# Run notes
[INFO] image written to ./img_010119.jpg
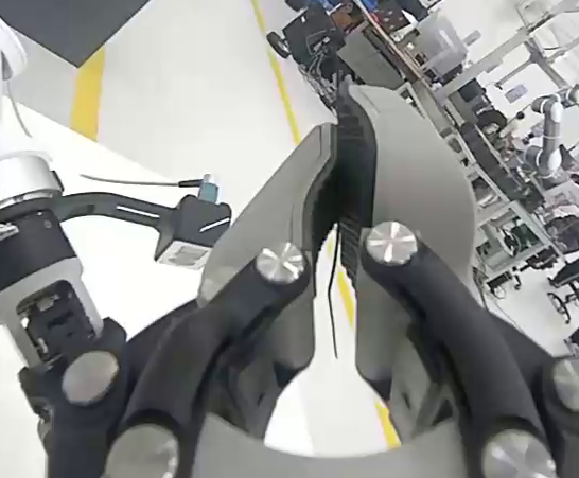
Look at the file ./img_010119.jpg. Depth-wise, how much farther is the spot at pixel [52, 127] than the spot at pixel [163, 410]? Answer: 0.59 m
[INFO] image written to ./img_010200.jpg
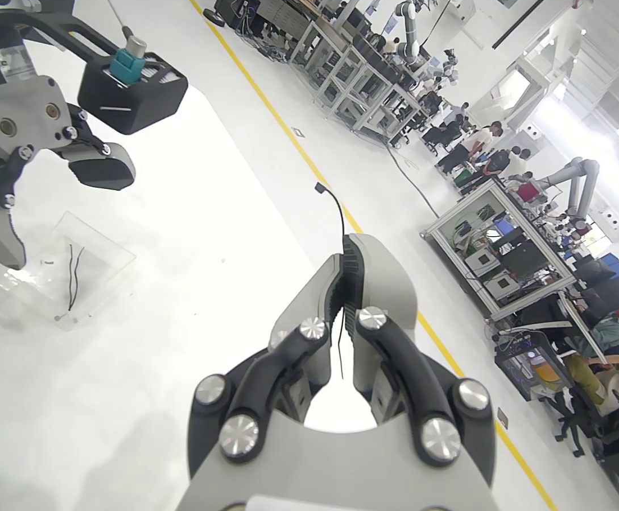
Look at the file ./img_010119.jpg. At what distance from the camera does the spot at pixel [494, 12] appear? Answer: 5.34 m
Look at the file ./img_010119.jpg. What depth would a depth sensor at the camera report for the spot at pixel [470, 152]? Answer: 3.95 m
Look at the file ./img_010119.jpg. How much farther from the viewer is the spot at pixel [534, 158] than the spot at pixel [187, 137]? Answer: 2.07 m
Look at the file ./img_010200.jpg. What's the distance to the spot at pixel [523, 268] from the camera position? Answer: 2.49 m
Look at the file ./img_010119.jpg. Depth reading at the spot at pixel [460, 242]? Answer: 0.10 m
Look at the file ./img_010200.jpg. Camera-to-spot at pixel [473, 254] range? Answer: 2.76 m
